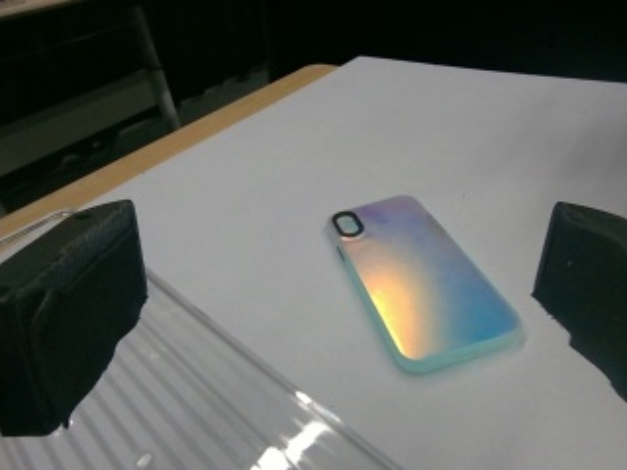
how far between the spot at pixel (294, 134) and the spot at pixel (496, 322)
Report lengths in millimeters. About 306 mm apart.
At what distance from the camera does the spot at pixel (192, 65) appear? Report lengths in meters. That's 2.085 m.
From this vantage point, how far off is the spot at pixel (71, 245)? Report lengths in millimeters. Depth: 71 mm.
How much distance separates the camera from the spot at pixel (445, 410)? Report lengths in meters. Approximately 0.212 m.
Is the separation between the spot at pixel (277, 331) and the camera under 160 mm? no
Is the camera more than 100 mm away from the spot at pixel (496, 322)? yes
